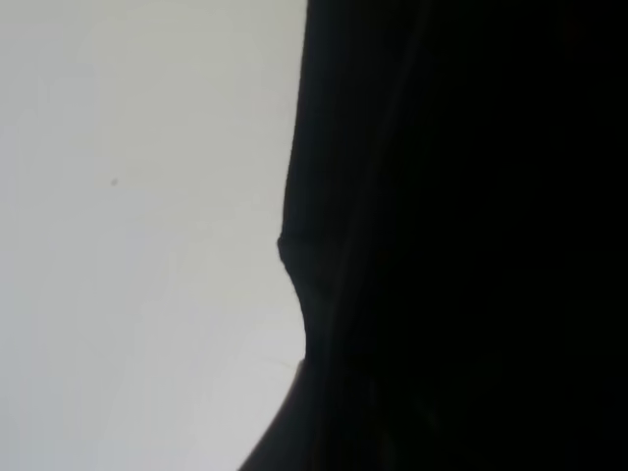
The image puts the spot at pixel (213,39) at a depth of 16.5 cm.
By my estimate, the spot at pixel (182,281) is 20.6 cm from the camera.
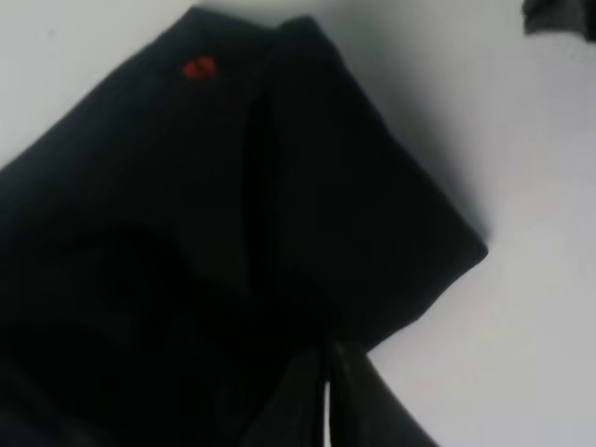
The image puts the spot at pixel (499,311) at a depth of 28.6 cm.
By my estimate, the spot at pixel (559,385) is 28.7 cm from the camera.
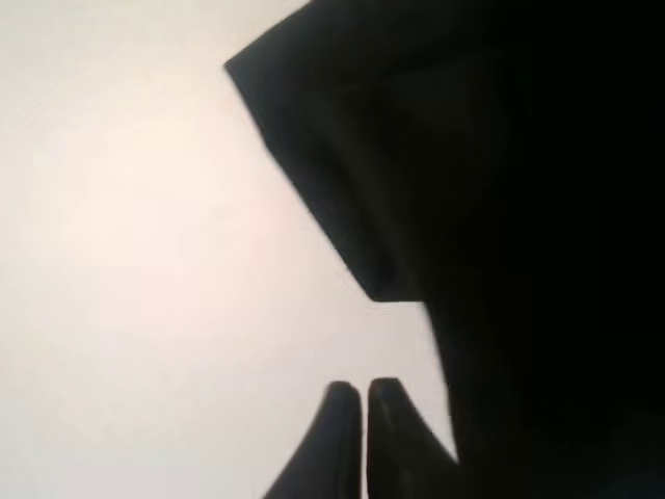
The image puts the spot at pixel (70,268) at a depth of 26.0 cm.
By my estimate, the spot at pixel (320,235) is 21.8 cm from the camera.
